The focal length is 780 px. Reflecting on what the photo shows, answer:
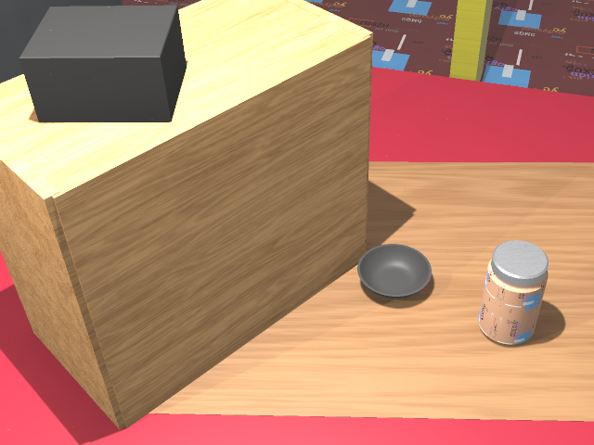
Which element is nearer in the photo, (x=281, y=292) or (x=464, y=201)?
(x=281, y=292)

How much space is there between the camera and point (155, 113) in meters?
0.67

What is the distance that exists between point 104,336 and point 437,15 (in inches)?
92.12

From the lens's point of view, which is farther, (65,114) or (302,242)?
(302,242)

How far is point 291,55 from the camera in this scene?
0.75 metres

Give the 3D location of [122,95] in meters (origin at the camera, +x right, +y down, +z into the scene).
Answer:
(-0.145, -0.106, 0.655)

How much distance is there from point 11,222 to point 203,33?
0.26 metres

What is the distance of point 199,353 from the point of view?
831 mm

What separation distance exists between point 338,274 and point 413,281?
0.298 feet

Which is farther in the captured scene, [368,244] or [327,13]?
[368,244]

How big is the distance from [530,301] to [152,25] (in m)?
0.47

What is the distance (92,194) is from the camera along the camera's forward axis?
625 mm

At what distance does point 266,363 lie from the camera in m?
0.86

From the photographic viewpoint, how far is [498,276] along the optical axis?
0.81 meters

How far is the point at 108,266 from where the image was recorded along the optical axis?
67.6 cm

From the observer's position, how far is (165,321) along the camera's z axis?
766 millimetres

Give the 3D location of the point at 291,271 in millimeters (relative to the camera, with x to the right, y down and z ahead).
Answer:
(-6, 55, 877)
